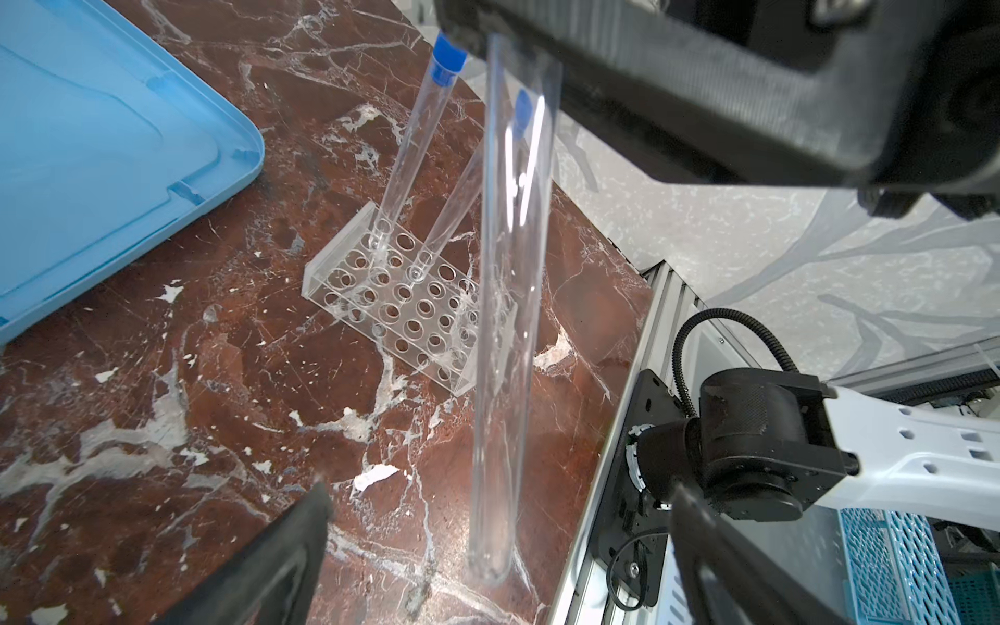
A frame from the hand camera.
The forward offset of the rack at pixel <412, 302> from the gripper's fingertips along the gripper's pointing direction is 198 mm.
For the fingers to line up with the rack at pixel <412, 302>, the hand should shift 67 mm to the left.
